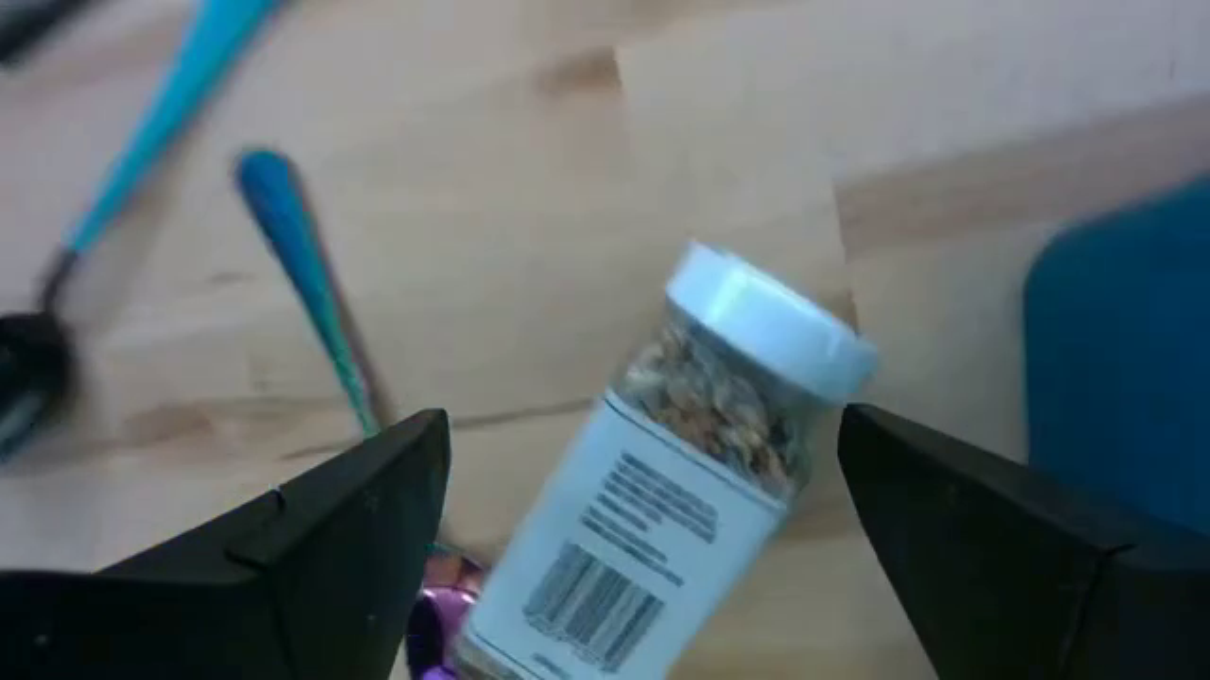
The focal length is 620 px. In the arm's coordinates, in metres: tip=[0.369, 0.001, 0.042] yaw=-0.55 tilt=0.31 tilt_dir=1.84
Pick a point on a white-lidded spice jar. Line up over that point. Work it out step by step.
White-lidded spice jar: pixel (683, 473)
Going straight down, the gripper lands at: (667, 428)
Gap right in the picture ≈ 0.004 m
Gap up in the picture ≈ -0.008 m
Picture right, in the arm's axes = (cos(yaw), sin(yaw)) = (cos(-0.55), sin(-0.55)) = (0.853, -0.523)
Picture up, in the arm's axes = (-sin(yaw), cos(yaw)) = (0.523, 0.853)
Move = gap right · picture right + gap up · picture up = 0.004 · (0.853, -0.523) + (-0.008) · (0.523, 0.853) = (-0.001, -0.009) m
Goal = tip + move = (0.369, 0.001) + (-0.001, -0.009) = (0.368, -0.008) m
Length of the move = √((-0.001)² + (-0.009)²) = 0.009 m
Lined up before moving (within 0.02 m)? 0.009 < 0.02, so yes
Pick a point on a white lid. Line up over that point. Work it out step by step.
White lid: pixel (753, 312)
Going straight down, the gripper lands at: (667, 428)
Gap right in the picture ≈ 0.015 m
Gap up in the picture ≈ 0.023 m
Picture right, in the arm's axes = (cos(yaw), sin(yaw)) = (cos(-0.55), sin(-0.55)) = (0.853, -0.523)
Picture up, in the arm's axes = (-sin(yaw), cos(yaw)) = (0.523, 0.853)
Move = gap right · picture right + gap up · picture up = 0.015 · (0.853, -0.523) + 0.023 · (0.523, 0.853) = (0.025, 0.012) m
Goal = tip + move = (0.369, 0.001) + (0.025, 0.012) = (0.394, 0.013) m
Length of the move = √(0.025² + 0.012²) = 0.028 m
Lined up before moving (within 0.02 m)? 0.028 ≥ 0.02, so no
